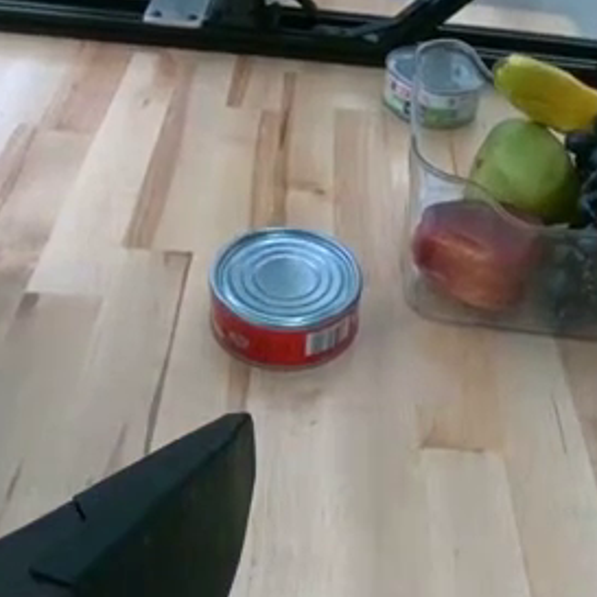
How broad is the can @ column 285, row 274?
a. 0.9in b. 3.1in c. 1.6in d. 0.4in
b

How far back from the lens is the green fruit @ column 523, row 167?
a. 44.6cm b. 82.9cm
a

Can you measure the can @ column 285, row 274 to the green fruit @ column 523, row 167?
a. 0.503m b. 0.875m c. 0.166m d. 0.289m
c

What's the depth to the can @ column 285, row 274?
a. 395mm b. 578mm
a

